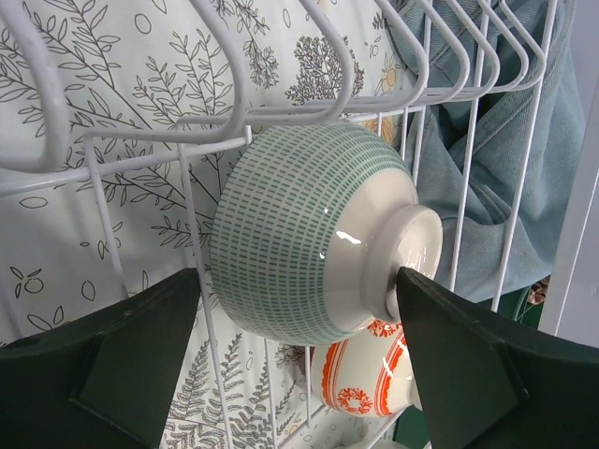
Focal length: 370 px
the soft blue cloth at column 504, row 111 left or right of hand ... Right
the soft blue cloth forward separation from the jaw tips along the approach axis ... 4.9 inches
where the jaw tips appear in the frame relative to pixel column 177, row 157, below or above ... Below
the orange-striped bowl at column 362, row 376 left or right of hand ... Right
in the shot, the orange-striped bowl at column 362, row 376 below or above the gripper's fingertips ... Below
